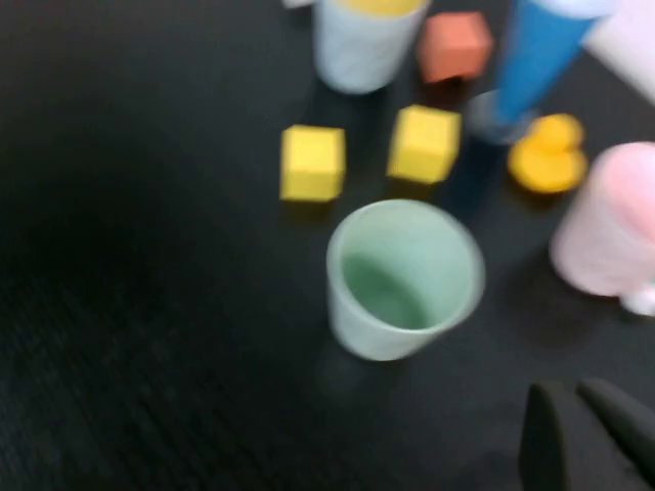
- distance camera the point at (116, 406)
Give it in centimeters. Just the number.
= 36.6
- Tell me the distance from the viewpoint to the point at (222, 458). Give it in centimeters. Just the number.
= 35.8
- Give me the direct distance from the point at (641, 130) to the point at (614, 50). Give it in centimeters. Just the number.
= 9.0
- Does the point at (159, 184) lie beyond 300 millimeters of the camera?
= yes
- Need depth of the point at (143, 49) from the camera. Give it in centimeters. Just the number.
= 50.3
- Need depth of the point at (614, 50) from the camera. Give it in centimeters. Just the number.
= 56.8
